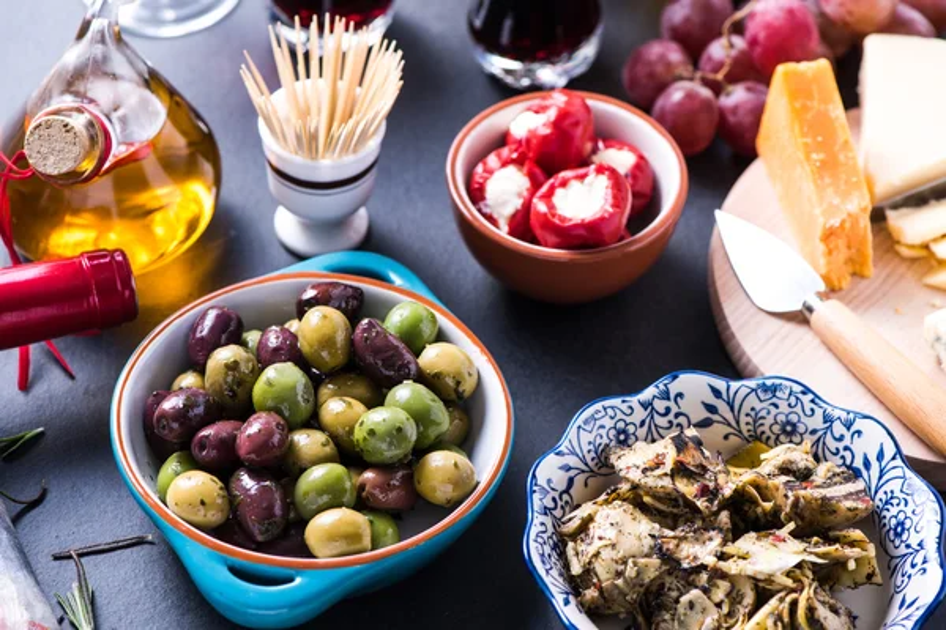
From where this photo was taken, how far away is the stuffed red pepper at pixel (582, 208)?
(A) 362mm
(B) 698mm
B

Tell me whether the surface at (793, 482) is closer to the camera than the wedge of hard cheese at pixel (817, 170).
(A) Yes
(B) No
A

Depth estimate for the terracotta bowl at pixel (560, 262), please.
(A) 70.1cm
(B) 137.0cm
A

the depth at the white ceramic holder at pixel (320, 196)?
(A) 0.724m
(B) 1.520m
A

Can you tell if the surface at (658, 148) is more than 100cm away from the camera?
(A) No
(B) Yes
A

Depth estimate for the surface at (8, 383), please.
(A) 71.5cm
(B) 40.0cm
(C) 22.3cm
A

